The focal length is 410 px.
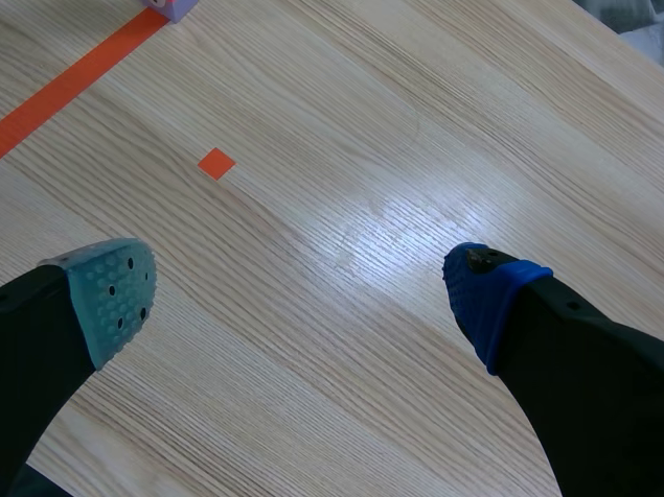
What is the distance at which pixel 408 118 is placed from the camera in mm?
350

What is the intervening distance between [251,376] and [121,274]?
18.4 centimetres

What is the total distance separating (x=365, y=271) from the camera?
0.304 m

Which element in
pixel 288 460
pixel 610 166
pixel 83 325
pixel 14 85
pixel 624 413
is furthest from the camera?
pixel 610 166

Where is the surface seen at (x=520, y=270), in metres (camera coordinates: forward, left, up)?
(0.092, -0.043, -0.005)

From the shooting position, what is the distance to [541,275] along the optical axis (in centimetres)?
9.1

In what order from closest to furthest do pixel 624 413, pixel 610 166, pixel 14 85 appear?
pixel 624 413, pixel 14 85, pixel 610 166

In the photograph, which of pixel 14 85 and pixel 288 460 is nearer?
pixel 288 460

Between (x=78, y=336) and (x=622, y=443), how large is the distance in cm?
10.5

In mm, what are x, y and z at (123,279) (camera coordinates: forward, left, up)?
(101, 51, -8)

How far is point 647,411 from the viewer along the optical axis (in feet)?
0.196

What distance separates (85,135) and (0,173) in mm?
57

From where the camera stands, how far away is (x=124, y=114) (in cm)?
29.7

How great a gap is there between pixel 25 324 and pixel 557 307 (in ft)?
0.328

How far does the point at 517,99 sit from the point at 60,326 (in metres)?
0.412

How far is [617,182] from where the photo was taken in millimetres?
383

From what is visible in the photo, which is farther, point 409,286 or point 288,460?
point 409,286

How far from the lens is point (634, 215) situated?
37.6 cm

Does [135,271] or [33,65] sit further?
[33,65]

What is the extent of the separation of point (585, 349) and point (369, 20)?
0.377 meters

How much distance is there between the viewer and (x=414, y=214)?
1.069 feet

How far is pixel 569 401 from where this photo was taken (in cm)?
7.6

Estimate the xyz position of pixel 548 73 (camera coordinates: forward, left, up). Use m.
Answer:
(0.403, -0.218, 0.176)
